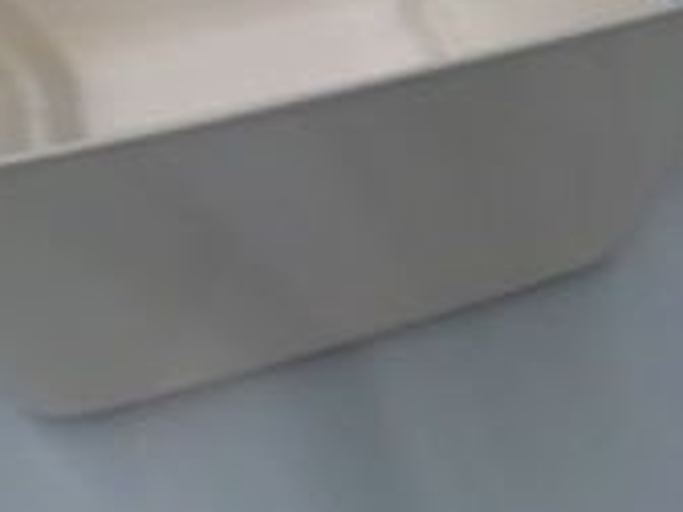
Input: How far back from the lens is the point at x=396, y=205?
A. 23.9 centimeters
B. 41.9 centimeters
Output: A
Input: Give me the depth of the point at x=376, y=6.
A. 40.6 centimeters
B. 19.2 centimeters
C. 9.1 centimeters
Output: A
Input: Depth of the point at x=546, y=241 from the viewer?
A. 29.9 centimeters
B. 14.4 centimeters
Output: A
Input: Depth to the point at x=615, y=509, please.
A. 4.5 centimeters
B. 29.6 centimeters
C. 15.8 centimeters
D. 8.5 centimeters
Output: B
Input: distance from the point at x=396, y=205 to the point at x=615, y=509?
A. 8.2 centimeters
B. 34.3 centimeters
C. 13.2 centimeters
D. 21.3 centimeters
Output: C
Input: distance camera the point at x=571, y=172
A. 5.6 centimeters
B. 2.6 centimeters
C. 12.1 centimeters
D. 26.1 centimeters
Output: D
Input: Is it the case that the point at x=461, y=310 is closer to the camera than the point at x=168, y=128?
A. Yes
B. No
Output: B
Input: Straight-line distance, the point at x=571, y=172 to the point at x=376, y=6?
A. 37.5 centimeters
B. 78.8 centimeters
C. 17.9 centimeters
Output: C
